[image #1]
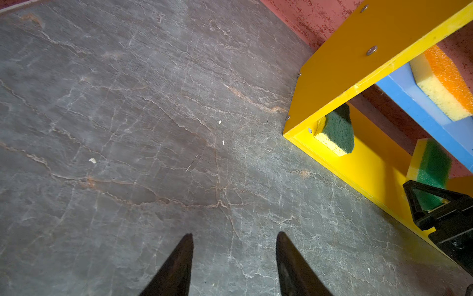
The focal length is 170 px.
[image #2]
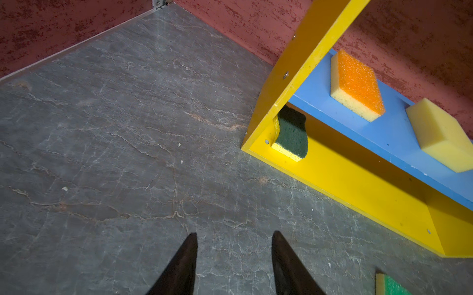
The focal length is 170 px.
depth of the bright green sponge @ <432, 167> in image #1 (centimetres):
30
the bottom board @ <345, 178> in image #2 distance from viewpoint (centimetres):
36
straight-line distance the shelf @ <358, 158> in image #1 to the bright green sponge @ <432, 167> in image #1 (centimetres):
11
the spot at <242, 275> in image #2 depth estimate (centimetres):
22
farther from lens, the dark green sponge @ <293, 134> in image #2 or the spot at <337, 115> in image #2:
dark green sponge @ <293, 134> in image #2
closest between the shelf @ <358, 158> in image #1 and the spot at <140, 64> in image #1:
spot at <140, 64> in image #1
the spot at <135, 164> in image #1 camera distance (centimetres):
17
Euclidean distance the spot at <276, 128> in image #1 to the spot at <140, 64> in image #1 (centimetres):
21
